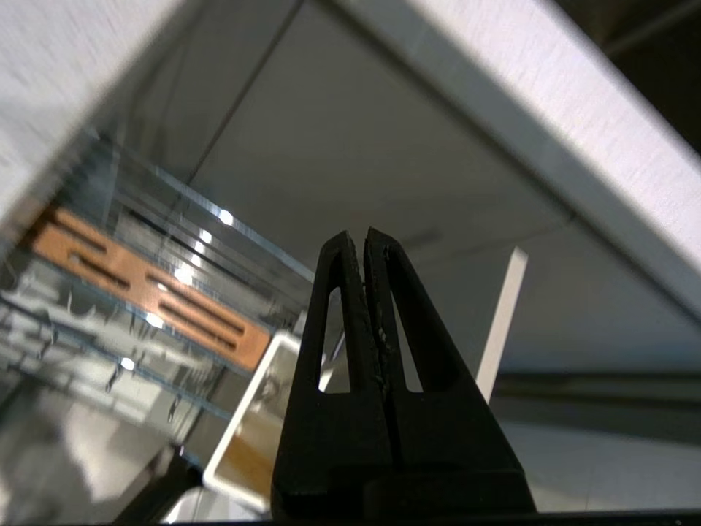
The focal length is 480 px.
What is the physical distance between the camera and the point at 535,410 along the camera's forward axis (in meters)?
0.90

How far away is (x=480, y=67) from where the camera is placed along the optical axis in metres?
0.35

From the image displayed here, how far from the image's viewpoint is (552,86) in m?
0.37

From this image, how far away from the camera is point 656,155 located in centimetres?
42.2

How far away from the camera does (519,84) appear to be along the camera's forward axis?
0.35m

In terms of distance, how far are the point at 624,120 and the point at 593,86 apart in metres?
0.04

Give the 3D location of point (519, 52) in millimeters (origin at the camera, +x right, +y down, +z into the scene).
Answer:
(126, -157, 361)

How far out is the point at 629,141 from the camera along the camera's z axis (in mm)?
407

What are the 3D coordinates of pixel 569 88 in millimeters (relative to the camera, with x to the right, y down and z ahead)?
(171, -136, 380)

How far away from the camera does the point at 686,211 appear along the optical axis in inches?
17.26

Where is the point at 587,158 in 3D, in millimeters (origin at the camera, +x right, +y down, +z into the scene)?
(187, -83, 384)

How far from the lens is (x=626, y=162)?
0.40 meters

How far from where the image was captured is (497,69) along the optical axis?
347 mm

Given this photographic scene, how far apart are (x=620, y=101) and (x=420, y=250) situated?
0.30m
